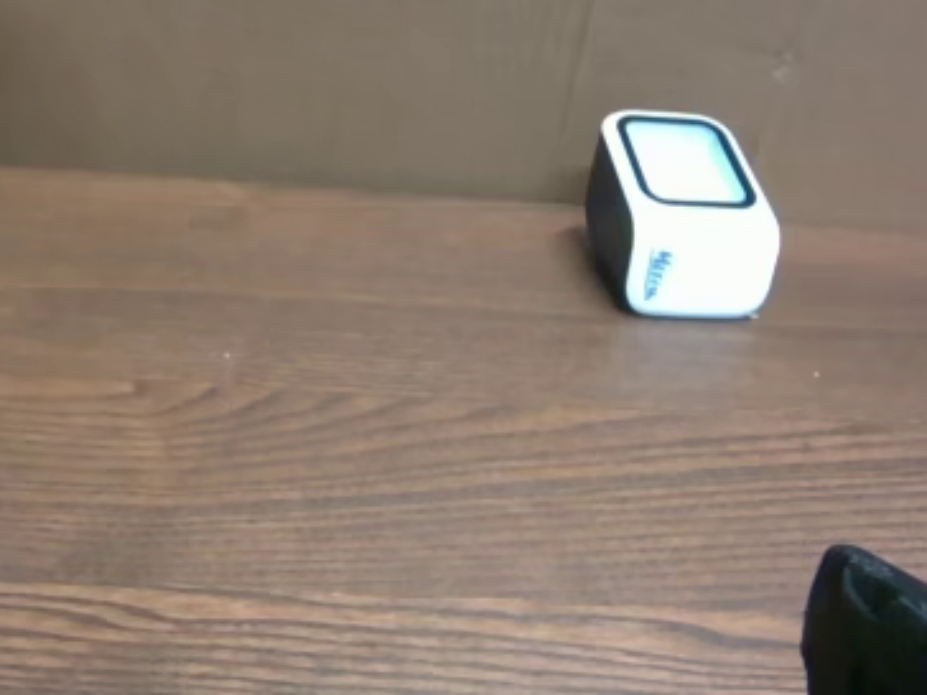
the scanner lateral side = right
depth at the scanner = 46.6 cm
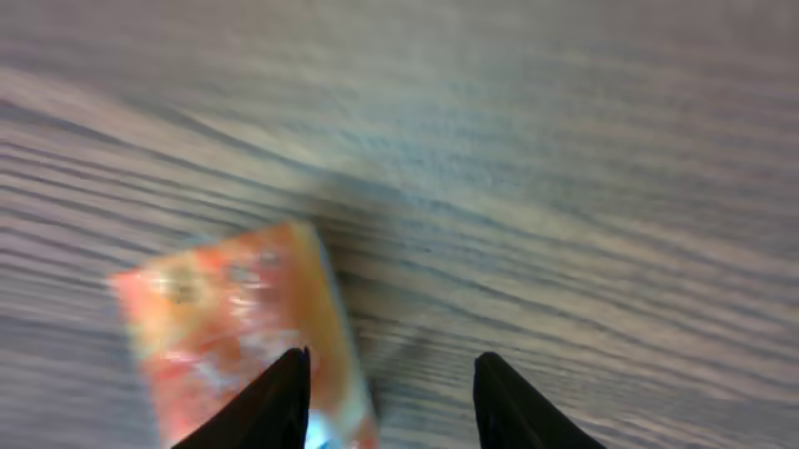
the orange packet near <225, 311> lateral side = left
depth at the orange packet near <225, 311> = 10.3 cm
